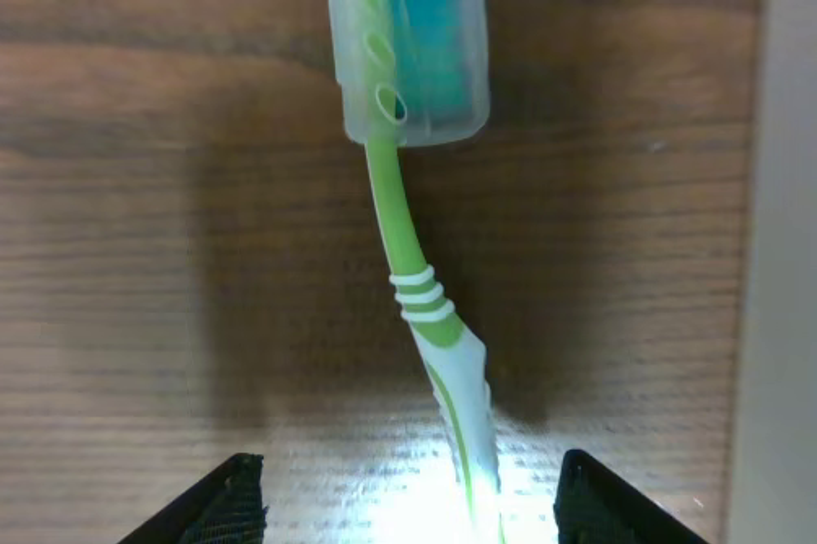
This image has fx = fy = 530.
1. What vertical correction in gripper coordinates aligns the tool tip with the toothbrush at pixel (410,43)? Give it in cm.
up 7.1 centimeters
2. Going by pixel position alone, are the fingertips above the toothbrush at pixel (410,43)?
no
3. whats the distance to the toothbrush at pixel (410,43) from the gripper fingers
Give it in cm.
7.5 centimeters
